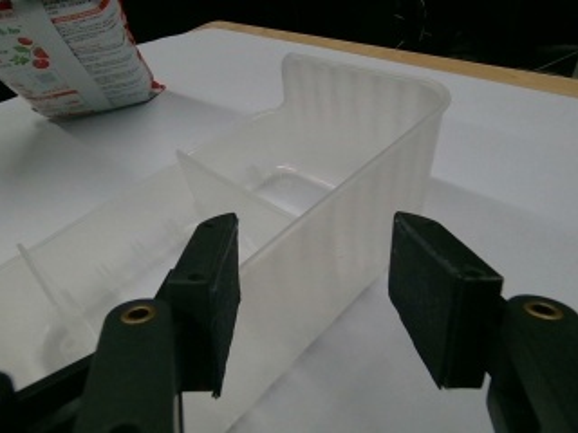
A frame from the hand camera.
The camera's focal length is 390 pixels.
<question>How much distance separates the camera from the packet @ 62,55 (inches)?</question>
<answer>approx. 14.7 inches</answer>
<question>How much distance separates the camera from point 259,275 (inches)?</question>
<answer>approx. 5.2 inches</answer>
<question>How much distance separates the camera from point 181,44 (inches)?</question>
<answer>approx. 23.3 inches</answer>
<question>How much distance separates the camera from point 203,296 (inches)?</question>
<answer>approx. 2.8 inches</answer>
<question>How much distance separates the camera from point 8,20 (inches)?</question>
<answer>approx. 13.2 inches</answer>
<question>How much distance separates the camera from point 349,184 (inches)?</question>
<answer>approx. 5.9 inches</answer>
